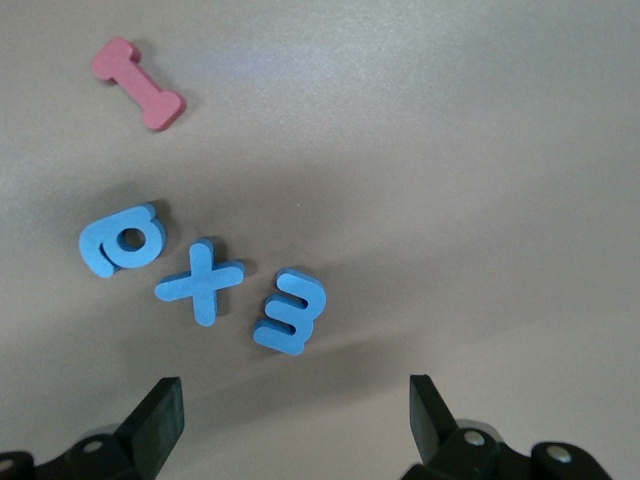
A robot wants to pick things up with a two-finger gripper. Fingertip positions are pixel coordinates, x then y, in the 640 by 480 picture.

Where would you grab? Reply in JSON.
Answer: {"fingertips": [[86, 35], [193, 134]]}

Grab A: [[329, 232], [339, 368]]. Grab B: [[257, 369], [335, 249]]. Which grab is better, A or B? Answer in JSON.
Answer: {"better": "B", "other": "slips"}

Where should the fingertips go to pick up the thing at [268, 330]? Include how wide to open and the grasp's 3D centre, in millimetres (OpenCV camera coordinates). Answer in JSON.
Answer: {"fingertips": [[281, 237], [297, 373]], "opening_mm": 69, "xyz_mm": [-15, 31, 177]}

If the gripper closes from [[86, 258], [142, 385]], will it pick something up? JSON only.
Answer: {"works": false, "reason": "finger_hits_object"}

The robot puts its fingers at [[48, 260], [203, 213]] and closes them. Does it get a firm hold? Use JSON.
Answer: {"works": true}

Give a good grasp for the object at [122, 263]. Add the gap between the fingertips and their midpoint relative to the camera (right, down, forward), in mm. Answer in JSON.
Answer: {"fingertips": [[46, 276], [209, 199]], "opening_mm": 78, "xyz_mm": [-82, -1, 162]}

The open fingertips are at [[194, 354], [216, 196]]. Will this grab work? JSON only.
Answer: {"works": true}

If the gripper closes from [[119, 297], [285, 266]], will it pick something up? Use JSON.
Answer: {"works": false, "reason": "blocked"}

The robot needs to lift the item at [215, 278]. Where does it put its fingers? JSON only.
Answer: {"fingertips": [[152, 334], [260, 222]]}

